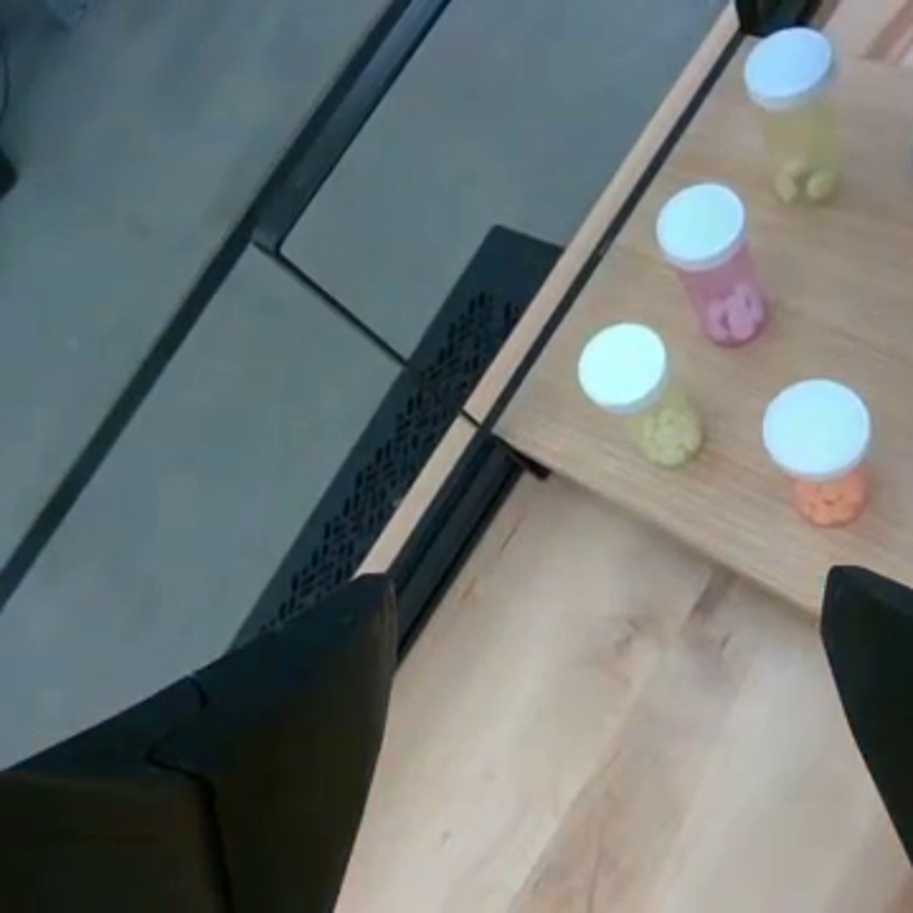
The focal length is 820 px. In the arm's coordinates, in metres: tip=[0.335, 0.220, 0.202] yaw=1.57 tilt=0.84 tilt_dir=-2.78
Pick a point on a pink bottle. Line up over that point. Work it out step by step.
Pink bottle: at (706, 214)
Going straight down, the gripper lands at: (778, 747)
Gap right in the image: about 0.008 m, ignoring height (the point only appears left of the landing spot because of the viewpoint)
Gap up in the image: about 0.140 m
Image right, in the arm's axes = (cos(yaw), sin(yaw)) = (cos(1.57), sin(1.57)) = (0.001, 1.000)
Image up, in the arm's axes = (-sin(yaw), cos(yaw)) = (-1.000, 0.001)
Move = gap right * image right + gap up * image up = 0.008 * (0.001, 1.000) + 0.140 * (-1.000, 0.001) = (-0.140, 0.008) m
Target = tip + move = (0.335, 0.220) + (-0.140, 0.008) = (0.195, 0.228) m
Length of the move = sqrt((-0.140)^2 + 0.008^2) = 0.140 m
Already lined up (within 0.02 m)? 0.140 >= 0.02, so no
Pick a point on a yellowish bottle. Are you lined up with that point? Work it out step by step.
Yellowish bottle: at (789, 72)
Going straight down, the gripper lands at: (778, 747)
Gap right in the image: about 0.038 m
Gap up in the image: about 0.185 m
Image right, in the arm's axes = (cos(yaw), sin(yaw)) = (cos(1.57), sin(1.57)) = (0.001, 1.000)
Image up, in the arm's axes = (-sin(yaw), cos(yaw)) = (-1.000, 0.001)
Move = gap right * image right + gap up * image up = 0.038 * (0.001, 1.000) + 0.185 * (-1.000, 0.001) = (-0.185, 0.038) m
Target = tip + move = (0.335, 0.220) + (-0.185, 0.038) = (0.150, 0.258) m
Length of the move = sqrt((-0.185)^2 + 0.038^2) = 0.189 m
Lined up (within 0.02 m)? 0.189 >= 0.02, so no
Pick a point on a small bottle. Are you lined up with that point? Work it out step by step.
Small bottle: at (627, 384)
Going straight down, the gripper lands at: (778, 747)
Gap right in the image: about -0.020 m
Gap up in the image: about 0.090 m
Image right, in the arm's axes = (cos(yaw), sin(yaw)) = (cos(1.57), sin(1.57)) = (0.001, 1.000)
Image up, in the arm's axes = (-sin(yaw), cos(yaw)) = (-1.000, 0.001)
Move = gap right * image right + gap up * image up = -0.020 * (0.001, 1.000) + 0.090 * (-1.000, 0.001) = (-0.090, -0.020) m
Target = tip + move = (0.335, 0.220) + (-0.090, -0.020) = (0.245, 0.200) m
Length of the move = sqrt((-0.090)^2 + (-0.020)^2) = 0.092 m
Lined up (within 0.02 m)? 0.092 >= 0.02, so no
